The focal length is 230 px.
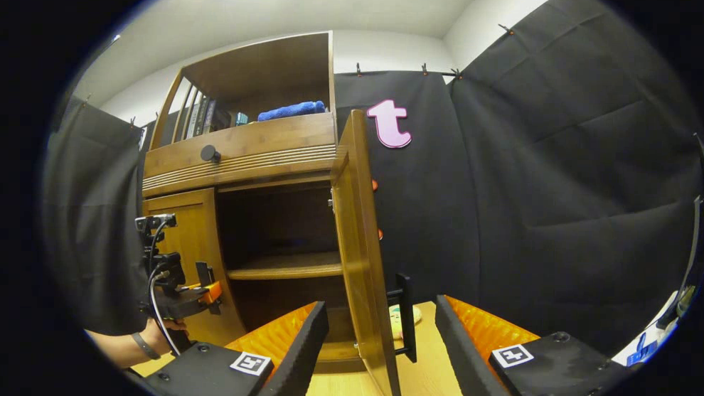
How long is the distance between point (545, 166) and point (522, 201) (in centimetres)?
12.8

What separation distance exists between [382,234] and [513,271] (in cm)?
39.3

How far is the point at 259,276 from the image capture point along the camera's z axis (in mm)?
275

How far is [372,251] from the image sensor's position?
0.112 meters

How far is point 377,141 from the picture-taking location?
24.19 inches

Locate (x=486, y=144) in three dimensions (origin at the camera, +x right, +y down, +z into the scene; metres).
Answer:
(0.402, -0.189, 0.586)

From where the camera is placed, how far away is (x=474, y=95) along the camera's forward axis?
623 millimetres

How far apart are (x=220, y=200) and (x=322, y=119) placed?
19.3 cm

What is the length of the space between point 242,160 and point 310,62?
0.318 metres

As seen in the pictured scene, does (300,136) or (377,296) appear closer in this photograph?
(377,296)

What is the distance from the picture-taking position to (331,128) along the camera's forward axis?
285 millimetres

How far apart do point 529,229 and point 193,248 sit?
71.3cm

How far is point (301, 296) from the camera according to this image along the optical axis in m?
0.454

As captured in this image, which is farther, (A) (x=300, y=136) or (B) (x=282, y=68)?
(B) (x=282, y=68)

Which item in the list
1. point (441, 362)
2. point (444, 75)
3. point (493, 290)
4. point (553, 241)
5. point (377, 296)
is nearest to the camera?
point (377, 296)

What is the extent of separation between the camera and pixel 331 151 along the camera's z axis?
0.276 meters

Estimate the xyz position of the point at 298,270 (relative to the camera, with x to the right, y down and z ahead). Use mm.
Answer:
(-77, 113, 296)

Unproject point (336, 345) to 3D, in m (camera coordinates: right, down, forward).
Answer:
(-0.037, 0.314, 0.343)

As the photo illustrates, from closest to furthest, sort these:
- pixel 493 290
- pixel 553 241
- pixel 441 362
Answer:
pixel 441 362 → pixel 553 241 → pixel 493 290

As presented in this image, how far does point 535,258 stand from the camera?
0.415 meters

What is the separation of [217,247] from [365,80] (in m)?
0.689

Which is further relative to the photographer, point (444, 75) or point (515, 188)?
point (444, 75)

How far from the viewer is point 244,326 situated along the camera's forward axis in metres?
0.256
